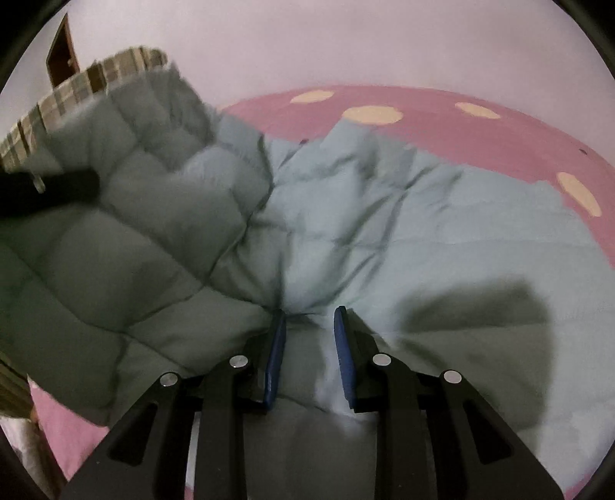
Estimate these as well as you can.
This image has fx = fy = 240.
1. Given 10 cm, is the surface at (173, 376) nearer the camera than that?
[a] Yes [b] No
[a] Yes
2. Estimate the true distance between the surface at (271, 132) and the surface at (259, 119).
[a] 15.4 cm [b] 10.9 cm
[b] 10.9 cm
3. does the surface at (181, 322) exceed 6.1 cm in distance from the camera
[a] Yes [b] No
[a] Yes
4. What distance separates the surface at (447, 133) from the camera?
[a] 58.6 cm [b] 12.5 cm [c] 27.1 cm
[c] 27.1 cm
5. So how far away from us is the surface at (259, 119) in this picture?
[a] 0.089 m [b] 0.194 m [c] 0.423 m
[c] 0.423 m
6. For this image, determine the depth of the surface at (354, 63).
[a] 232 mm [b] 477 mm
[b] 477 mm
